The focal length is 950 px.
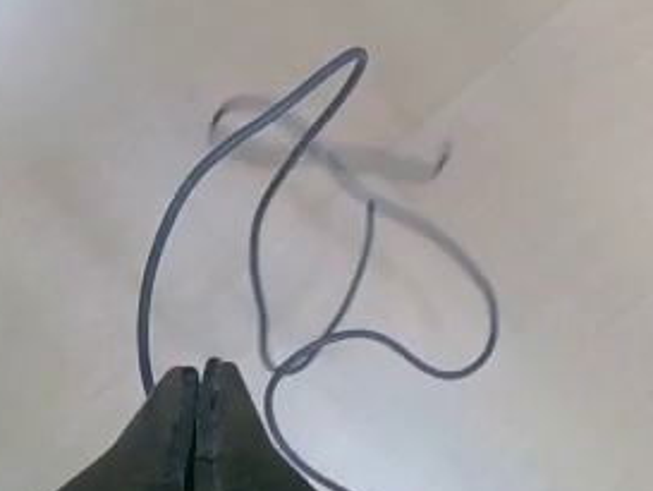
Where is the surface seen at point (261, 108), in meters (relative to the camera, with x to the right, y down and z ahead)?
(-0.020, -0.041, 0.285)

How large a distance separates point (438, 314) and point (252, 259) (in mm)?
60

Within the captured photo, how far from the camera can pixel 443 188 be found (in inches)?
11.66

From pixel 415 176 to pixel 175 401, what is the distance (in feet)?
0.601

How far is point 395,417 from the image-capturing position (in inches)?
11.25

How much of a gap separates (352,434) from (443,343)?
39mm

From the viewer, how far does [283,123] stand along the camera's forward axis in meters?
0.286

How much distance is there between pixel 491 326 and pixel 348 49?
0.314ft

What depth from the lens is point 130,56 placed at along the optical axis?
0.277 meters

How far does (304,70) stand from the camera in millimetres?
289

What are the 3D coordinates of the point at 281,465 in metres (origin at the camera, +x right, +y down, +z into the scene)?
(-0.005, 0.023, 0.100)

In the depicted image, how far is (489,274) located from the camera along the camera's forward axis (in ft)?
0.975

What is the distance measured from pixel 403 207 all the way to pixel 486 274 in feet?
0.109

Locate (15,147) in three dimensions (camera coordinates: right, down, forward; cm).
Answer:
(-9.0, -2.8, 26.6)

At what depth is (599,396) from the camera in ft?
0.991

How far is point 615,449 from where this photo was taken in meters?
0.302

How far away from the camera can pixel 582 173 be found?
1.010ft

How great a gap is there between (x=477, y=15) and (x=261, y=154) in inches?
3.27
